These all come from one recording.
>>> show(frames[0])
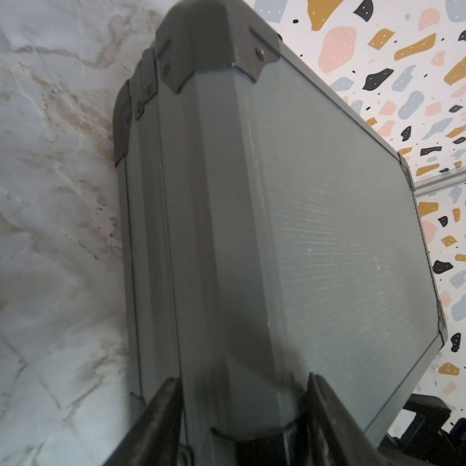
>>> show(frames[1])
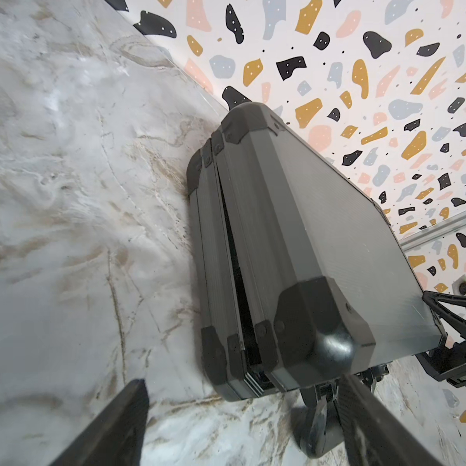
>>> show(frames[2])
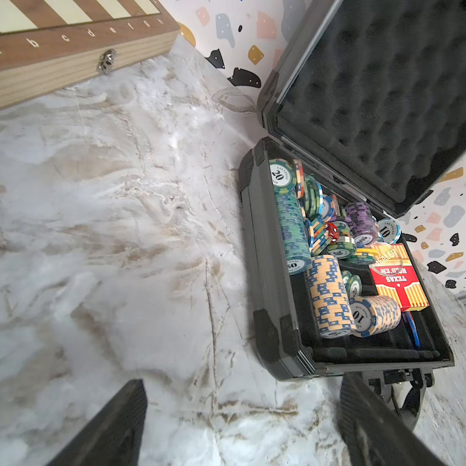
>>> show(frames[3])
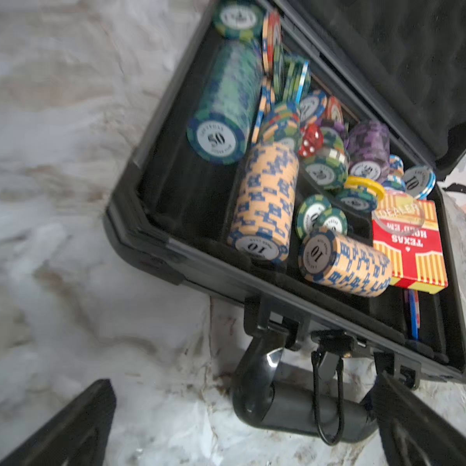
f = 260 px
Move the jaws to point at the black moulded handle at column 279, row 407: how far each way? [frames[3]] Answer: Correction is 1in to the right and 2in down.
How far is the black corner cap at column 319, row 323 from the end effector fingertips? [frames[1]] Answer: That's about 2in.
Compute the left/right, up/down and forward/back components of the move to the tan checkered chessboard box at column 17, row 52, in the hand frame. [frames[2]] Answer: Shift 5in to the left, 4in up and 5in forward.
